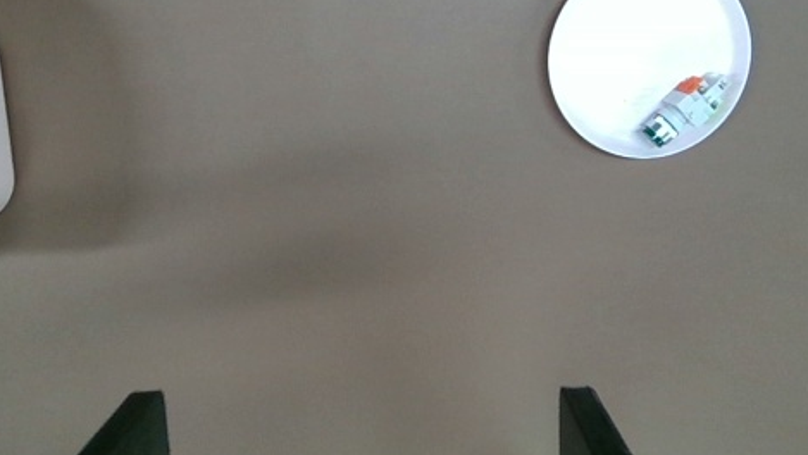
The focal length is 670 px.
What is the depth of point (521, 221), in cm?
64.8
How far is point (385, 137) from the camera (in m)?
0.633
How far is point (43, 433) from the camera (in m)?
0.694
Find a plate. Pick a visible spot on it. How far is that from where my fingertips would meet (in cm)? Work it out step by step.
Where the fingertips would meet: at (363, 402), depth ≈ 16.4 cm
Plate: at (653, 23), depth ≈ 60.8 cm
Ahead = object depth - fingertip depth = 60.8 - 16.4 = 44.4 cm
Right of the fingertips ≈ 23.6 cm
Down from the fingertips ≈ -18.4 cm
Total distance = √(ahead² + right² + down²) = √(44.4² + 23.6² + (-18.4)²) = 53.5 cm
